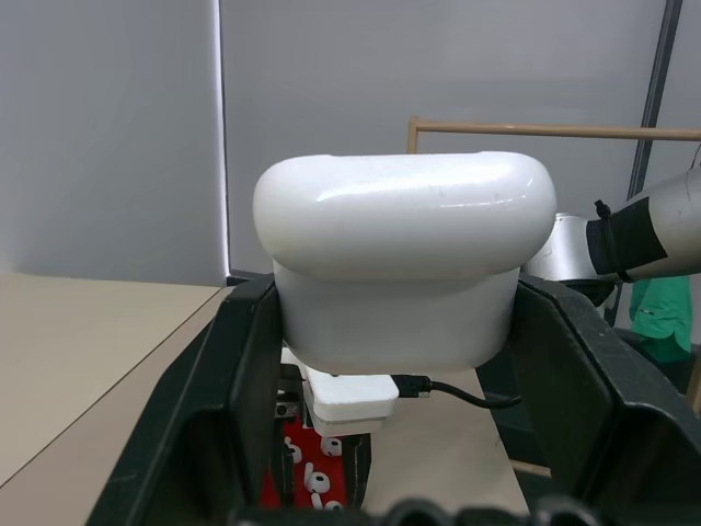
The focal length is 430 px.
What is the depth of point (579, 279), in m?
0.31
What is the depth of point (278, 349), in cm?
9.5
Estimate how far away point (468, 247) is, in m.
0.07
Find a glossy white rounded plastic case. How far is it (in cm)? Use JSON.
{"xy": [398, 251], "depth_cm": 7.3}
